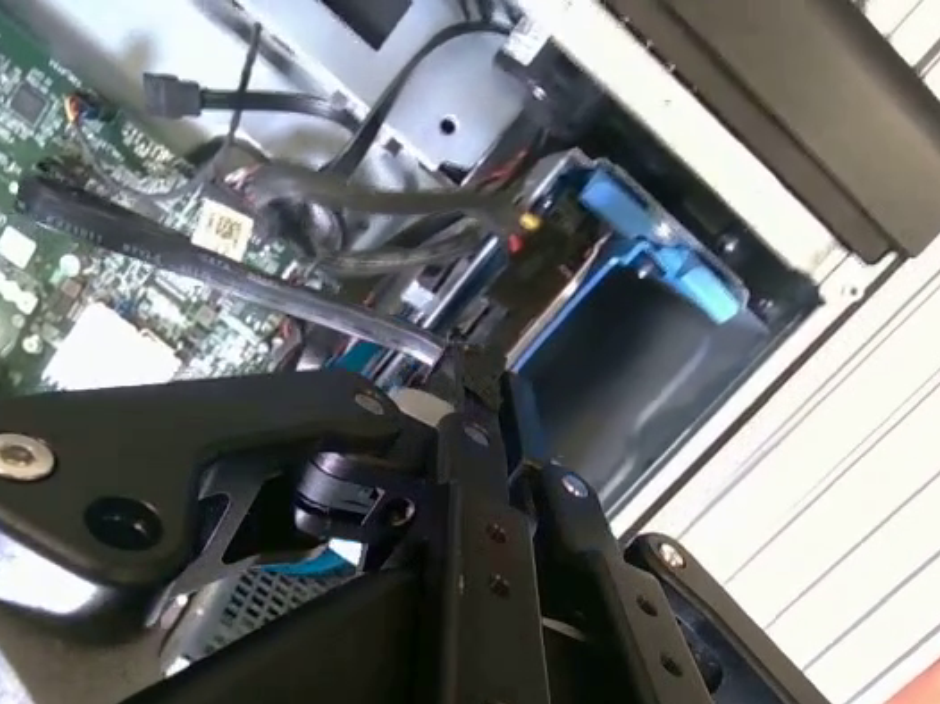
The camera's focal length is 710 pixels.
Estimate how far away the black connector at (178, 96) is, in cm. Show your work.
Actual size ≈ 1.9 cm
Edge pixels: (145, 96), (202, 96)
Size in pixels = 202 − 145 = 57 px
Distance from the camera = focal length × actual size / size in pixels = 710 × 1.9 / 57 = 23.7 cm
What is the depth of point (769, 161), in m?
0.151
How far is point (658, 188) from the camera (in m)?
0.168
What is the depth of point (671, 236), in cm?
17.6
